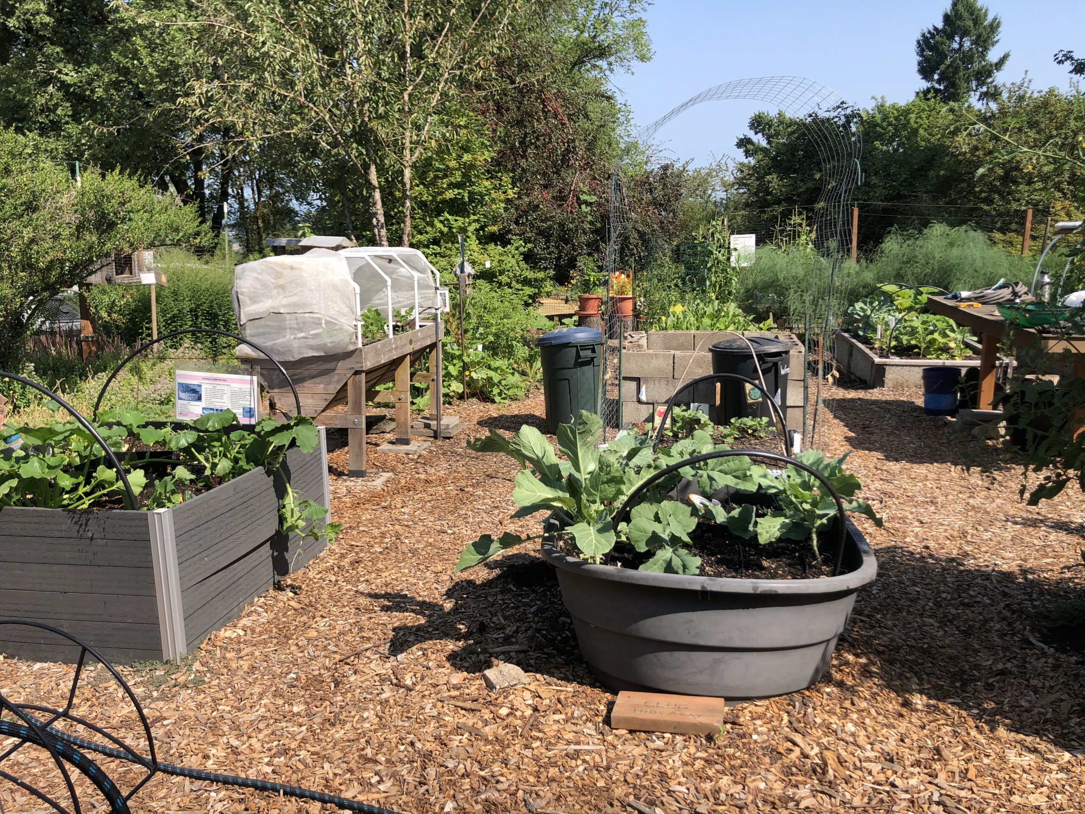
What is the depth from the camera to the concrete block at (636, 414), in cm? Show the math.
Edges: (622, 411), (653, 411)
Actual span across the line of sight ≈ 28.4 cm
Span in the image = 653 - 622 = 31 px
Focal length ≈ 800 px
Distance from the camera = focal length × actual span / span in the image = 800 × 28.4 / 31 = 732.9 cm
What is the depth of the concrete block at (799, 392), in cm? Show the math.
Edges: (786, 393), (816, 393)
Actual span across the line of sight ≈ 24.9 cm
Span in the image = 816 - 786 = 30 px
Distance from the camera = focal length × actual span / span in the image = 800 × 24.9 / 30 = 664.0 cm
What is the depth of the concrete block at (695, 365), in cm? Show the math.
Edges: (673, 367), (712, 367)
Actual span across the line of sight ≈ 34.1 cm
Span in the image = 712 - 673 = 39 px
Distance from the camera = focal length × actual span / span in the image = 800 × 34.1 / 39 = 699.5 cm
